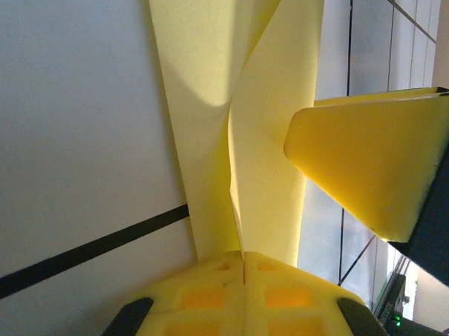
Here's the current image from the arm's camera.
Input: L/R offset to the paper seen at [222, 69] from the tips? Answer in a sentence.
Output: I need to move sideways to line up with the paper seen at [222, 69], and the move is 0.5 cm left.
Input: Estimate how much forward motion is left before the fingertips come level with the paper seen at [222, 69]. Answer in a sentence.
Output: The approach depth from the fingertips to the paper seen at [222, 69] is about 1.9 cm.
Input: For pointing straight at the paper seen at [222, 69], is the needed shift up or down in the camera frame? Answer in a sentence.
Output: Going by the hand-eye camera, the hand must shift toward the paper seen at [222, 69] up.
